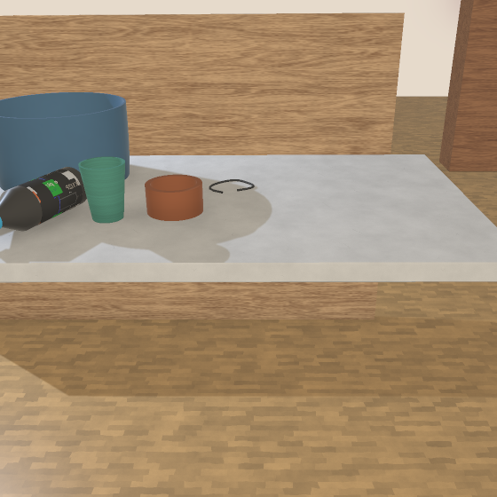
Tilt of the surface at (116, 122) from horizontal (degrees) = 90
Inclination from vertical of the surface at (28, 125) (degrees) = 0
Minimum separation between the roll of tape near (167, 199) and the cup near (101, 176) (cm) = 3.2
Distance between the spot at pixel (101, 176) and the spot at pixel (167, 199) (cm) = 10.5
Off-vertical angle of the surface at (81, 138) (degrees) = 1
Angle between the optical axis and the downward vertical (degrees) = 65
